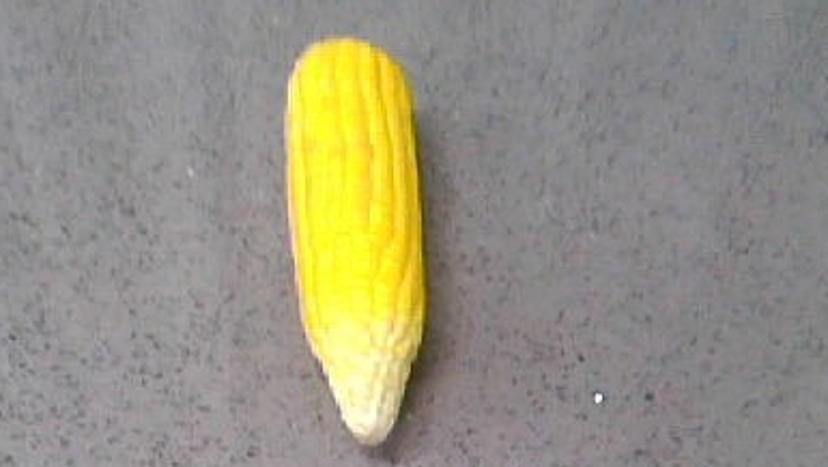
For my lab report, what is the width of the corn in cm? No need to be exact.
4 cm
